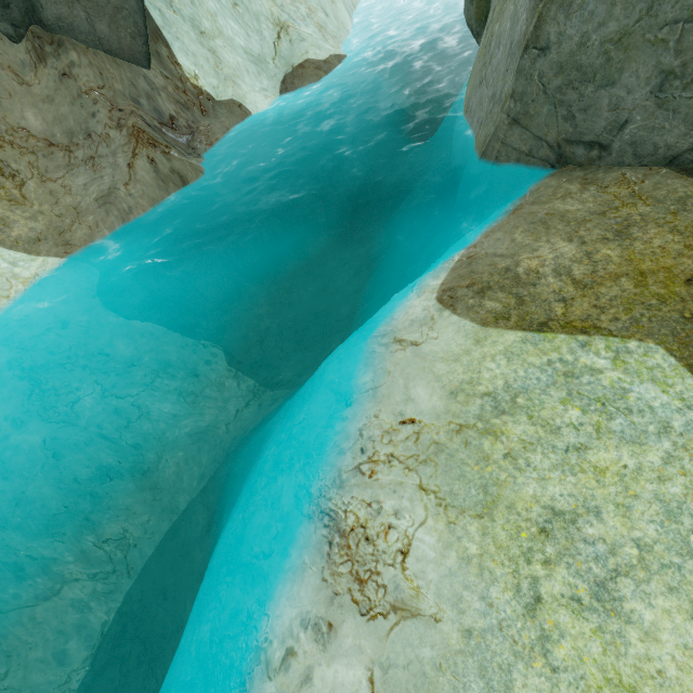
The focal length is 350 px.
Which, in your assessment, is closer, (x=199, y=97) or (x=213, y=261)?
(x=213, y=261)

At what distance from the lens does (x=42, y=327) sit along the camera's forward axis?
1127 cm

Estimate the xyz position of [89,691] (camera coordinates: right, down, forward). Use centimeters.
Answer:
(-735, 985, 990)

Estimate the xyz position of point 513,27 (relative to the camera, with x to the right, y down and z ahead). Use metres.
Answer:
(3.73, -7.10, 7.72)

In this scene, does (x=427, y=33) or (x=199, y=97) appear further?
(x=427, y=33)

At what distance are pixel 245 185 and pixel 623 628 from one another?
55.5 ft

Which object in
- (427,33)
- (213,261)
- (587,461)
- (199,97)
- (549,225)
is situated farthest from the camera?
(427,33)

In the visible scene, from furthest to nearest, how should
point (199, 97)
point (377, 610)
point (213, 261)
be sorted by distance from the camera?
1. point (199, 97)
2. point (213, 261)
3. point (377, 610)

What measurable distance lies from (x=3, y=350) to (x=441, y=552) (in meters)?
13.6

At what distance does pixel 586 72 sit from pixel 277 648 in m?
11.0

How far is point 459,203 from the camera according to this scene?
443 inches

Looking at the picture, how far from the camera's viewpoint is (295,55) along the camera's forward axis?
57.1 feet

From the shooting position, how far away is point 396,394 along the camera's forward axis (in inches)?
228

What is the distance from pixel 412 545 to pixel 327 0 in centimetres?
2788

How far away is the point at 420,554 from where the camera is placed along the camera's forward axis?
14.0 ft

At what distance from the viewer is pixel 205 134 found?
15.5 meters

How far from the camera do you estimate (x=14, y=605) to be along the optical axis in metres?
9.47

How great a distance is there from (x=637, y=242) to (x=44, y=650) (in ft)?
57.9

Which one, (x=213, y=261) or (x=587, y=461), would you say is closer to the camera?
(x=587, y=461)

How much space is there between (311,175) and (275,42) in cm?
740

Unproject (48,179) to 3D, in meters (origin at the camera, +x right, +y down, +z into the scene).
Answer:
(-11.06, -6.20, 12.84)

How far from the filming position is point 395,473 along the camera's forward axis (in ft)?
16.3

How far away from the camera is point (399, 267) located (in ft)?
41.6
